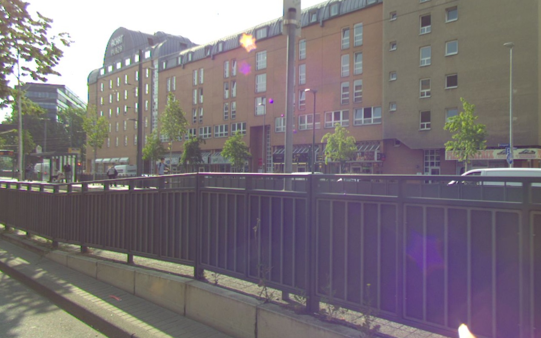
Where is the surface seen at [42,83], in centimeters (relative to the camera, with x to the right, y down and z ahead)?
(-550, -203, 1101)

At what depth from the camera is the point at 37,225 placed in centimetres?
757

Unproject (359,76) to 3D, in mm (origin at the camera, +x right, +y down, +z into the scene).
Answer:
(8761, -8874, 41026)

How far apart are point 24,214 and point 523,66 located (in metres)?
32.0

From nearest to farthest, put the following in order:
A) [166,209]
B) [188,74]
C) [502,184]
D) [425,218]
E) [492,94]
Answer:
1. [425,218]
2. [502,184]
3. [166,209]
4. [492,94]
5. [188,74]

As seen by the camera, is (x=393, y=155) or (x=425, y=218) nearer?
(x=425, y=218)

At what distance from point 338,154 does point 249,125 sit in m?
21.6

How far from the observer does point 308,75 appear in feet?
152

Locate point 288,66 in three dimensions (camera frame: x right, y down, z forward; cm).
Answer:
(14, -76, 325)

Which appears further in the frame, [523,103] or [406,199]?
[523,103]

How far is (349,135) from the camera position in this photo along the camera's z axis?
137 feet

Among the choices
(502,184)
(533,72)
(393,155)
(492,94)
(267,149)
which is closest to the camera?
(502,184)

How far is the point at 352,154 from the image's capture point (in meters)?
35.6

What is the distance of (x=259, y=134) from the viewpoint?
179 feet

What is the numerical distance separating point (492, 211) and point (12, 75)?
14623 millimetres

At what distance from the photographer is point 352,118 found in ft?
137

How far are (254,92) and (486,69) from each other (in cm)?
2902

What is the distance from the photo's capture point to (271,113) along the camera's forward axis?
50.7 meters

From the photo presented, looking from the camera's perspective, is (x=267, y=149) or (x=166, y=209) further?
(x=267, y=149)

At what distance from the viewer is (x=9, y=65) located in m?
11.0

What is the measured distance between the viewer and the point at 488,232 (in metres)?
10.1

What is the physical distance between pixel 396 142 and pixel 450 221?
2912 cm

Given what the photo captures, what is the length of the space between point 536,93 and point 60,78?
1170 inches
